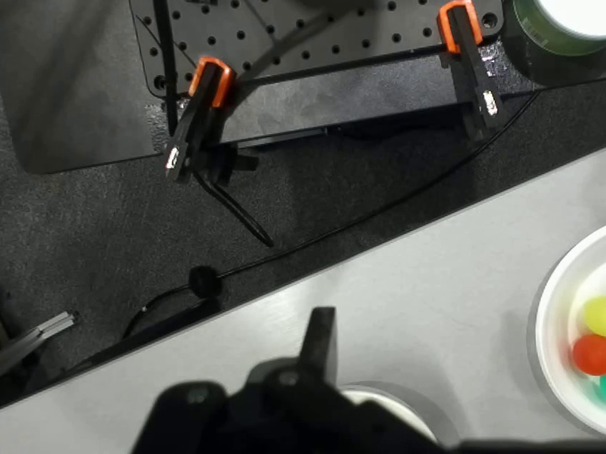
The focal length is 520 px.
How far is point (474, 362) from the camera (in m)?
0.54
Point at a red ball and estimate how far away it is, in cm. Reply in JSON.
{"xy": [592, 349], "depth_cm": 48.6}
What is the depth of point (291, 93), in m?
0.52
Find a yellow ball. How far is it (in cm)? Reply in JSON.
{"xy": [604, 308], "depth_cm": 48.8}
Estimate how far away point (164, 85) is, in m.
0.52
